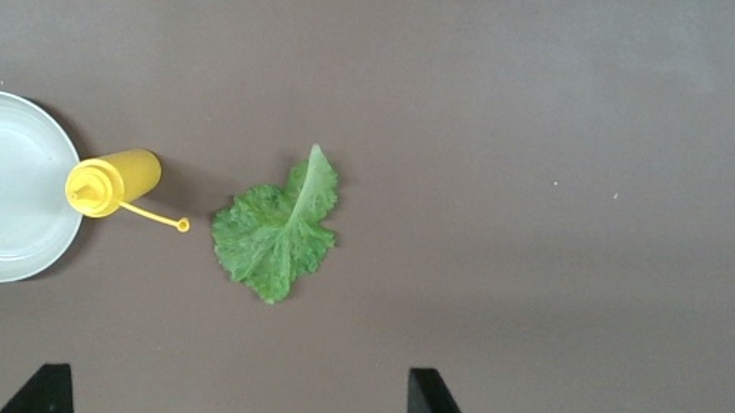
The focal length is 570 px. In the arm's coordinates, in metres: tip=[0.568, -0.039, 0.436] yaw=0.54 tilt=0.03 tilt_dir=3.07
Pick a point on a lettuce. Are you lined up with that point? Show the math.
Lettuce: at (280, 230)
Going straight down, the gripper lands at: (279, 189)
Error right in the image ~ 0.000 m
Error up in the image ~ -0.041 m
Image right, in the arm's axes = (cos(yaw), sin(yaw)) = (cos(0.54), sin(0.54)) = (0.858, 0.514)
Image up, in the arm's axes = (-sin(yaw), cos(yaw)) = (-0.514, 0.858)
Move = error right * image right + error up * image up = 0.000 * (0.858, 0.514) + (-0.041) * (-0.514, 0.858) = (0.021, -0.035) m
Target = tip + move = (0.568, -0.039) + (0.021, -0.035) = (0.589, -0.074) m
Distance to move = sqrt(0.021**2 + (-0.035)**2) = 0.041 m
Lined up (within 0.02 m)? 0.041 >= 0.02, so no
